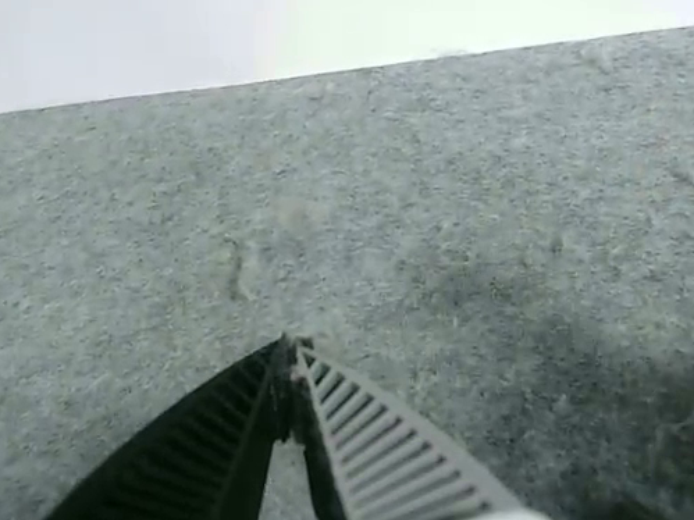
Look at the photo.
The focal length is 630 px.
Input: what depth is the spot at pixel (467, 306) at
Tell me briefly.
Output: 26.9 cm from the camera.
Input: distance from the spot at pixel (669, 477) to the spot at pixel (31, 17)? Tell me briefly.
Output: It's about 46.8 cm.
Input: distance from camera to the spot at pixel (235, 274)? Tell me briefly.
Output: Around 30.5 cm.
